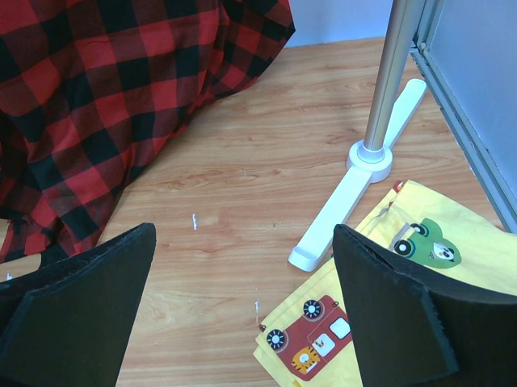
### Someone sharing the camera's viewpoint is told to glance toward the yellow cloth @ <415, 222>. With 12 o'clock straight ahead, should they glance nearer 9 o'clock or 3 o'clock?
3 o'clock.

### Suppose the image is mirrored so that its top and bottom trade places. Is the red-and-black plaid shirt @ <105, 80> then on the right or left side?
Left.

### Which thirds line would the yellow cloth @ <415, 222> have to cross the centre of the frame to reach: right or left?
Left.

